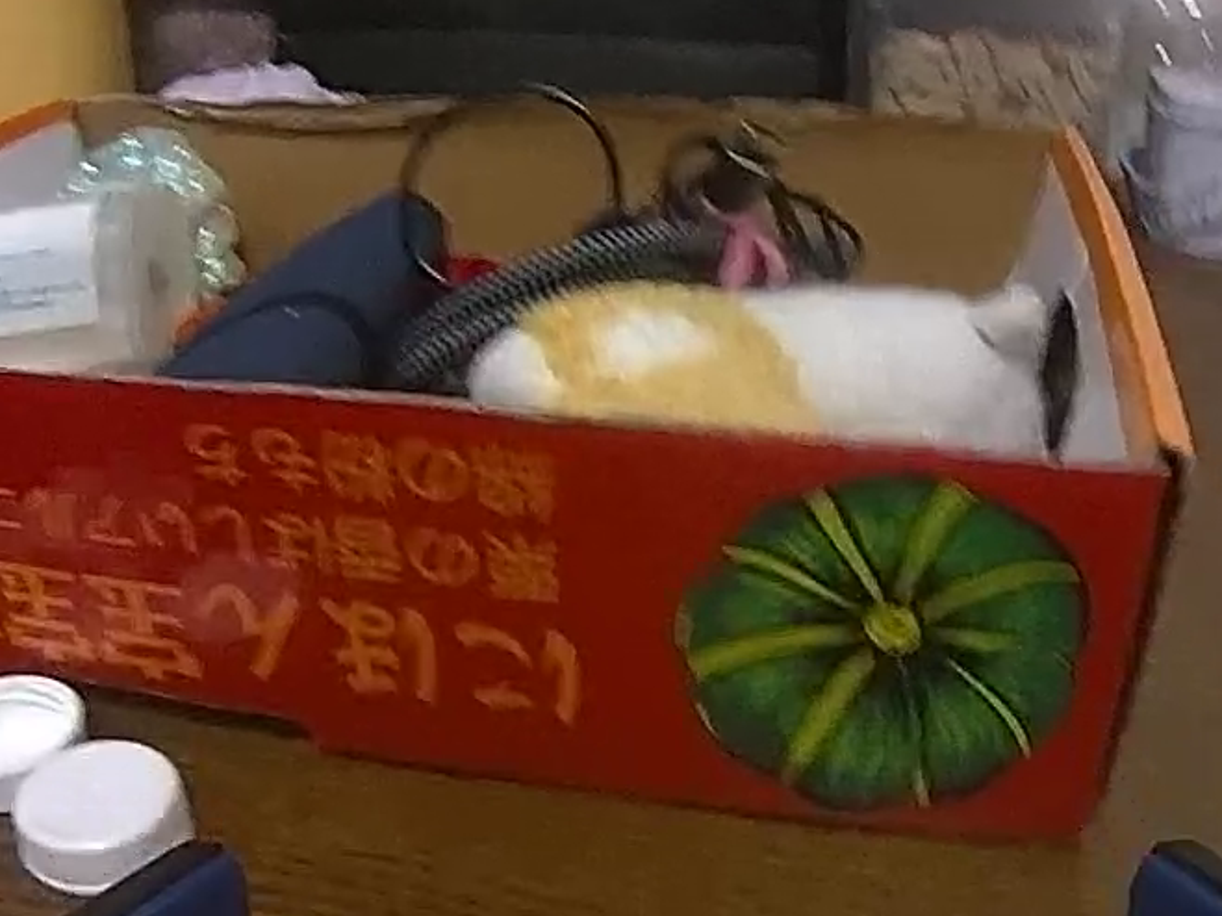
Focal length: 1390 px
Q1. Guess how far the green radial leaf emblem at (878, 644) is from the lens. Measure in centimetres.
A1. 20 centimetres

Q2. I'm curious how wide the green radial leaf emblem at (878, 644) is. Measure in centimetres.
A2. 6 centimetres

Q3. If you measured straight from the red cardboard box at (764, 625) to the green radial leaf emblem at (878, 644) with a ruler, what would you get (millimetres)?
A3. 16 millimetres

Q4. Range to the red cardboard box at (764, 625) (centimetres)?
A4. 20 centimetres

